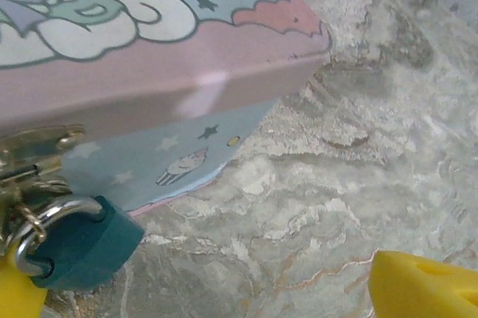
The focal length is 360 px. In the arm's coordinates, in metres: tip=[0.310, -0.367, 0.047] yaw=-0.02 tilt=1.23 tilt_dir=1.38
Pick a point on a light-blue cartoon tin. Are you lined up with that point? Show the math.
Light-blue cartoon tin: at (115, 17)
Spot straight below the gripper: (160, 304)
Offset right in the picture ~ -0.039 m
Offset up in the picture ~ 0.027 m
Picture right, in the arm's axes = (cos(yaw), sin(yaw)) = (cos(-0.02), sin(-0.02)) = (1.000, -0.020)
Picture up, in the arm's axes = (-sin(yaw), cos(yaw)) = (0.020, 1.000)
Move = offset right * picture right + offset up * picture up = -0.039 * (1.000, -0.020) + 0.027 * (0.020, 1.000) = (-0.038, 0.028) m
Target = tip + move = (0.310, -0.367) + (-0.038, 0.028) = (0.272, -0.339) m
Distance to move = sqrt((-0.038)**2 + 0.028**2) = 0.047 m
Lined up (within 0.02 m)? 0.047 >= 0.02, so no
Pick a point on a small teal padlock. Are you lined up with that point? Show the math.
Small teal padlock: at (83, 248)
Spot straight below the gripper: (160, 304)
Offset right in the picture ~ -0.030 m
Offset up in the picture ~ -0.002 m
Picture right, in the arm's axes = (cos(yaw), sin(yaw)) = (cos(-0.02), sin(-0.02)) = (1.000, -0.020)
Picture up, in the arm's axes = (-sin(yaw), cos(yaw)) = (0.020, 1.000)
Move = offset right * picture right + offset up * picture up = -0.030 * (1.000, -0.020) + (-0.002) * (0.020, 1.000) = (-0.030, -0.001) m
Target = tip + move = (0.310, -0.367) + (-0.030, -0.001) = (0.280, -0.368) m
Distance to move = sqrt((-0.030)**2 + (-0.001)**2) = 0.030 m
Lined up (within 0.02 m)? 0.030 >= 0.02, so no
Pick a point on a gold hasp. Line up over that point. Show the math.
Gold hasp: at (6, 182)
Spot straight below the gripper: (160, 304)
Offset right in the picture ~ -0.048 m
Offset up in the picture ~ -0.001 m
Picture right, in the arm's axes = (cos(yaw), sin(yaw)) = (cos(-0.02), sin(-0.02)) = (1.000, -0.020)
Picture up, in the arm's axes = (-sin(yaw), cos(yaw)) = (0.020, 1.000)
Move = offset right * picture right + offset up * picture up = -0.048 * (1.000, -0.020) + (-0.001) * (0.020, 1.000) = (-0.048, 0.000) m
Target = tip + move = (0.310, -0.367) + (-0.048, 0.000) = (0.262, -0.367) m
Distance to move = sqrt((-0.048)**2 + 0.000**2) = 0.048 m
Lined up before moving (within 0.02 m)? 0.048 >= 0.02, so no
